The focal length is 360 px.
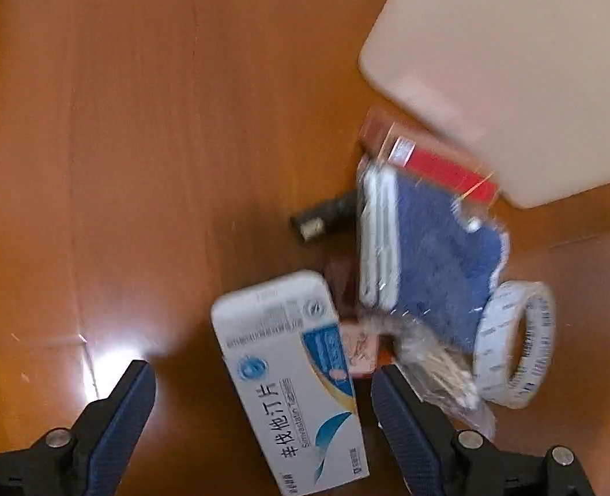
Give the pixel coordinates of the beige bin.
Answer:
(543, 35)

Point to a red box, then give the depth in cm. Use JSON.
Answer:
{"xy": [433, 162], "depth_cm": 18.9}

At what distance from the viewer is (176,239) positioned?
0.175 meters

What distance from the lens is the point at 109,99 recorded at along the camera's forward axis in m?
0.180

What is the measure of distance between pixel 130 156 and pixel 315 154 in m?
0.108

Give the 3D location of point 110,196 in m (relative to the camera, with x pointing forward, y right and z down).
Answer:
(0.169, -0.102, -0.029)

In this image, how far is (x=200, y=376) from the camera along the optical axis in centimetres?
16.5

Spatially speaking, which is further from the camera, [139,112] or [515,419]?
[515,419]

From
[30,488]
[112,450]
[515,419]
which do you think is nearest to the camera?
[30,488]

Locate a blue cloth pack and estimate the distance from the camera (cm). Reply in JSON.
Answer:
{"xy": [428, 254], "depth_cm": 18.0}

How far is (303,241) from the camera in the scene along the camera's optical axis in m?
0.194

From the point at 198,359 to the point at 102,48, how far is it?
21.2 centimetres

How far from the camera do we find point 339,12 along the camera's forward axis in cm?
25.0

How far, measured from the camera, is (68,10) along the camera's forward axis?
18.4cm

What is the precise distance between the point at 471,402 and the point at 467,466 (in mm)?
148

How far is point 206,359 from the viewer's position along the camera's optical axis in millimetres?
167

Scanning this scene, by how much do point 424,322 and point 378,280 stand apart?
0.038 metres

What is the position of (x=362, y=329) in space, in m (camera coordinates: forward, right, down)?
(0.172, 0.029, 0.040)

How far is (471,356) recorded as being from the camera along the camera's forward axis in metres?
0.193

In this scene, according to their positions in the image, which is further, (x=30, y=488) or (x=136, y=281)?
(x=136, y=281)

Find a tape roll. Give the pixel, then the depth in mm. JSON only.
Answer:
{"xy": [520, 341], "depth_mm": 226}
